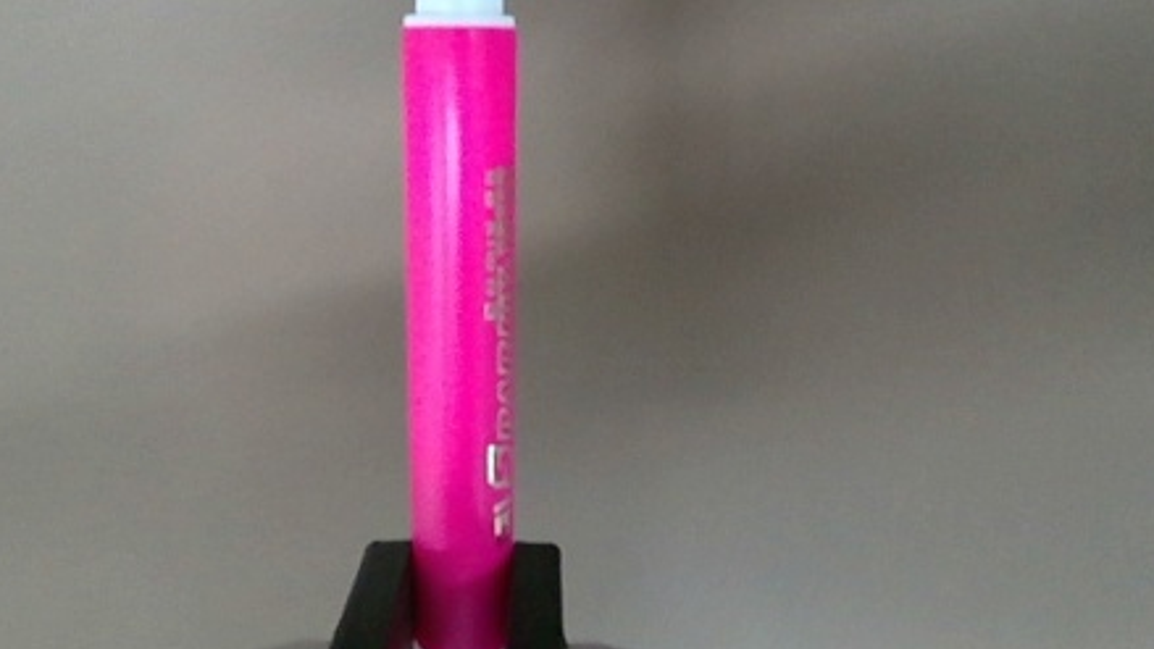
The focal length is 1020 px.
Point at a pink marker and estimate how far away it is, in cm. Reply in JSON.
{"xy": [458, 35], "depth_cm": 13.1}
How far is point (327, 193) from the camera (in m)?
0.282
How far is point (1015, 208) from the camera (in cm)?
27.7
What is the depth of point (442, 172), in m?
0.134
